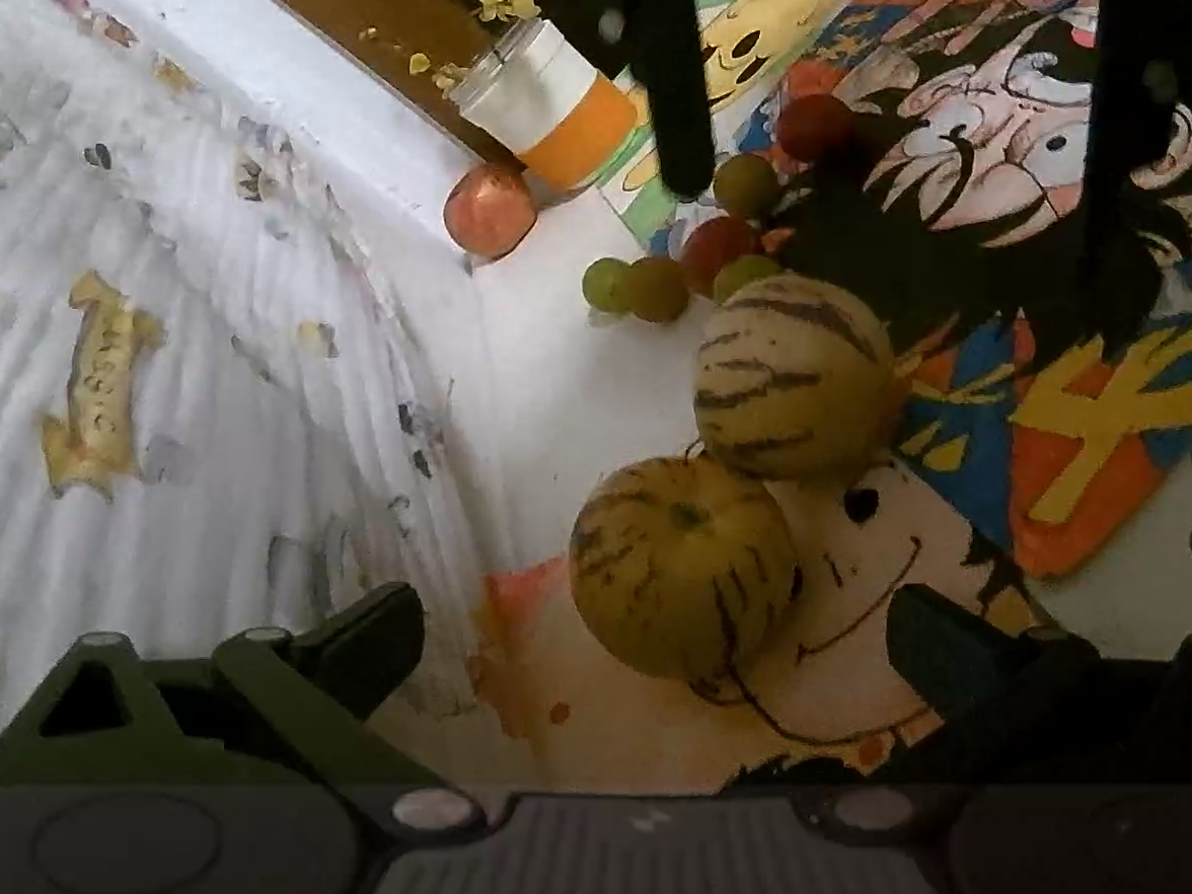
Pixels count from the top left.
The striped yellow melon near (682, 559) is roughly 50 mm across.
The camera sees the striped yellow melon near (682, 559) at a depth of 157 mm.
